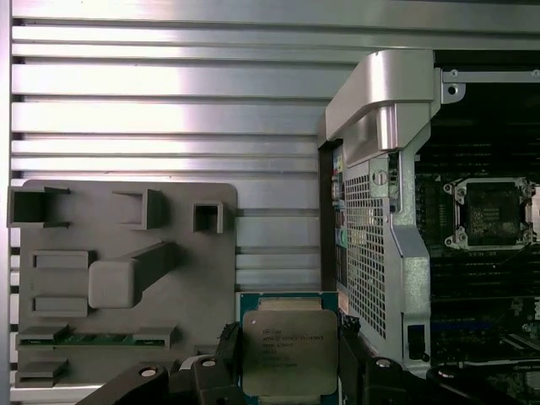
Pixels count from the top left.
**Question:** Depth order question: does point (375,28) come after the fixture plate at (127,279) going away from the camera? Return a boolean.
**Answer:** True

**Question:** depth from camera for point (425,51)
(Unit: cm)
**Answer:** Approximately 18.9cm.

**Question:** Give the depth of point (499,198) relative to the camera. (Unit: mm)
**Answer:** Somewhere near 345mm.

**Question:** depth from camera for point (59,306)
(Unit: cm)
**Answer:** 32.8cm, roughly.

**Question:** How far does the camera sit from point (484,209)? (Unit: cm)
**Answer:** That's 34.4cm.

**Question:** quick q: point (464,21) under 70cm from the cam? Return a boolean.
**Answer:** True

